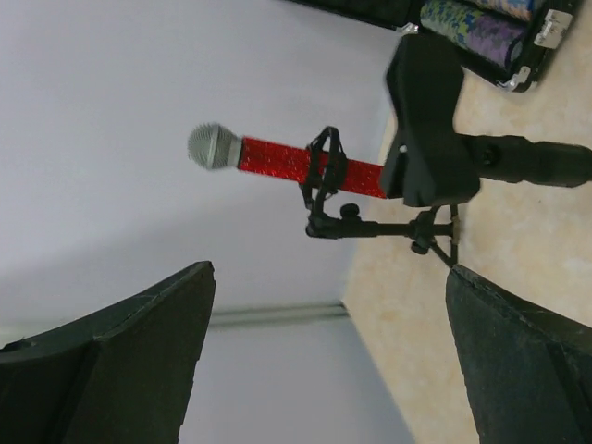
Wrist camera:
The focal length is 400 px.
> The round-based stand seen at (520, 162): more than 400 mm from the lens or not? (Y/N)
N.
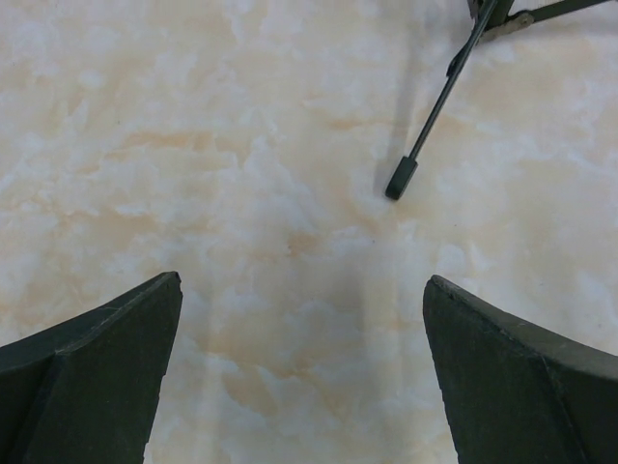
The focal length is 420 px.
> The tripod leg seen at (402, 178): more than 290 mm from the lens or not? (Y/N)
N.
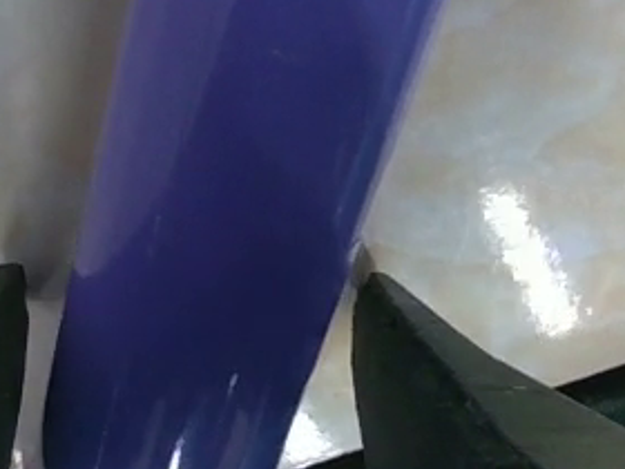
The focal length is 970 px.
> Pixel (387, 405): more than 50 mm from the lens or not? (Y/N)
Y.
